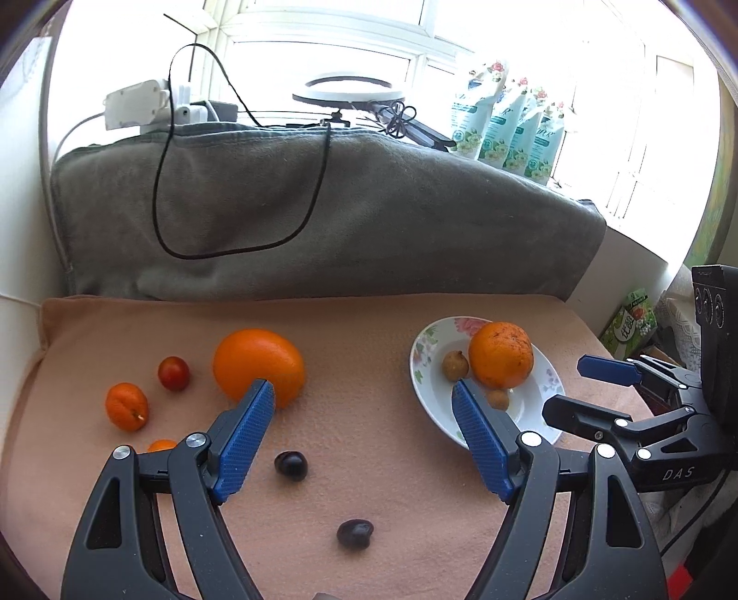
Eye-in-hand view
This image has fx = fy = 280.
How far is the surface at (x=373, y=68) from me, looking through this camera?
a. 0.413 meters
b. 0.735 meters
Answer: b
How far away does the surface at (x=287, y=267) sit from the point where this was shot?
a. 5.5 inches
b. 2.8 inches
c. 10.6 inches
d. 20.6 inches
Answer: c
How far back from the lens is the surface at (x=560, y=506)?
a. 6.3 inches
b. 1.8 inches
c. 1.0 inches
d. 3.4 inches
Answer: a
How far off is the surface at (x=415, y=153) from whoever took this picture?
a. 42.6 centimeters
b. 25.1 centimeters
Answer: b
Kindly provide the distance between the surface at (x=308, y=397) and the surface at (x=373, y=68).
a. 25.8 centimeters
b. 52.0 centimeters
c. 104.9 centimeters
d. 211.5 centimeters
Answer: c
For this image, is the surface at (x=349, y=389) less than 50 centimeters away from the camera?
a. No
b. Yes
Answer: b
